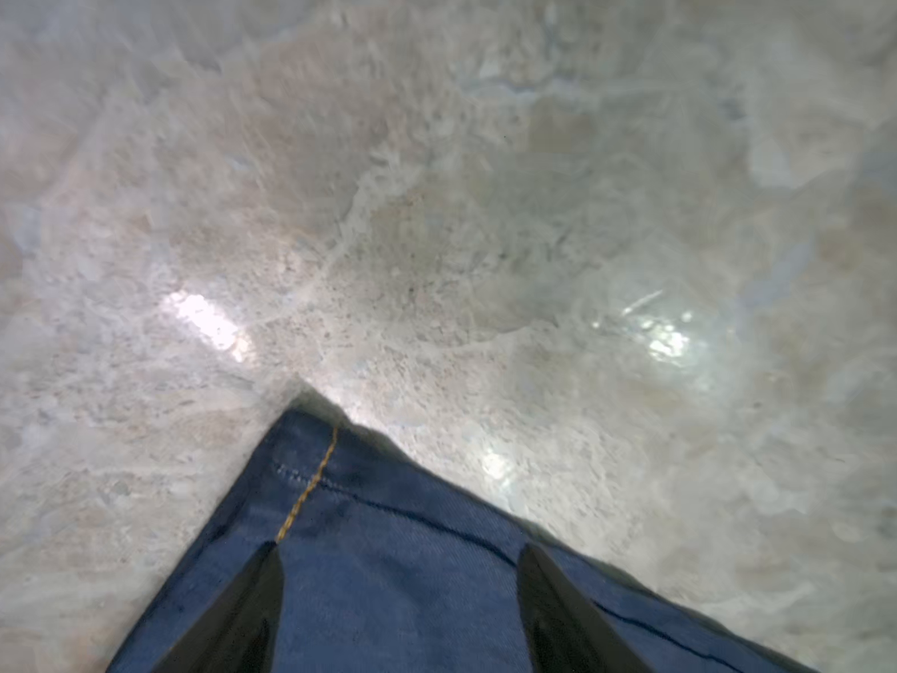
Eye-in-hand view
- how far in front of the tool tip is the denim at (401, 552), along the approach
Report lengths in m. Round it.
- 0.02 m
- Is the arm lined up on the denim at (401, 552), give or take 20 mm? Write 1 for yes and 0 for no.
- 0
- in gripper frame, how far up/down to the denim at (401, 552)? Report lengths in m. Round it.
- 0.03 m down
